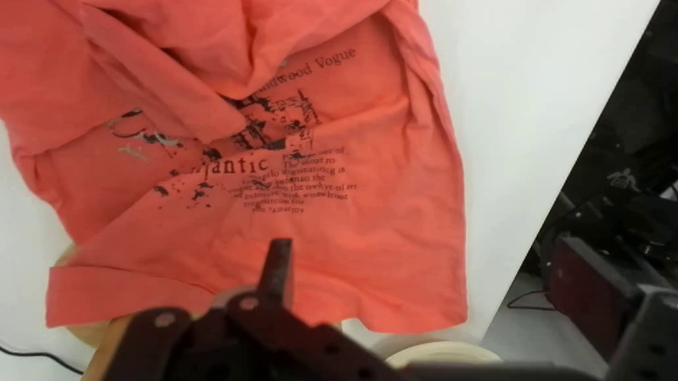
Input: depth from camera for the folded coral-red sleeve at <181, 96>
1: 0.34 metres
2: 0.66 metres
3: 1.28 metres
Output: 1
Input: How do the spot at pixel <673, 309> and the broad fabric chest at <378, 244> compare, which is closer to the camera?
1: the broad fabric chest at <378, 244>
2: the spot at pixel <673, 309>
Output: 2
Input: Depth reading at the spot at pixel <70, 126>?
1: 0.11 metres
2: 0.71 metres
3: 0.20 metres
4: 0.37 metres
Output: 4
